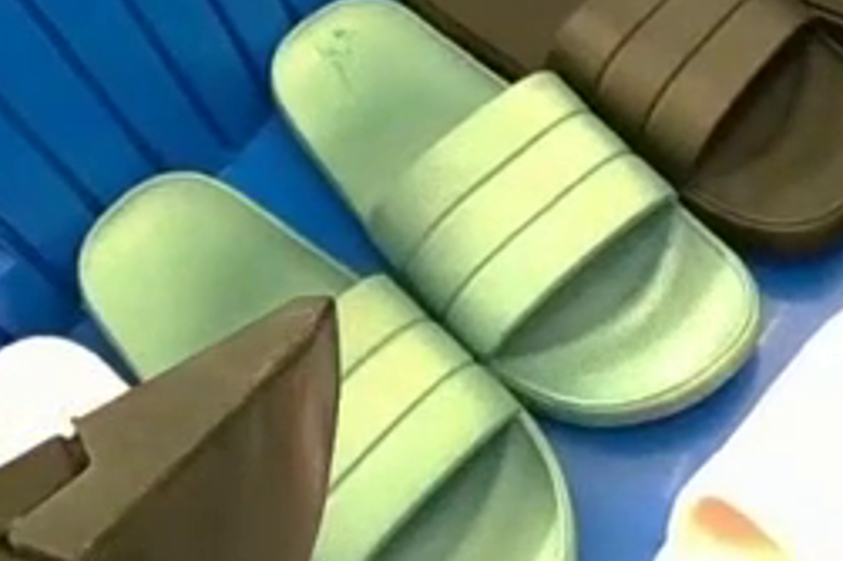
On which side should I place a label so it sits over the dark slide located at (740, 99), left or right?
right
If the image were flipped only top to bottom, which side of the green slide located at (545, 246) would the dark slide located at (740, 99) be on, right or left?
right
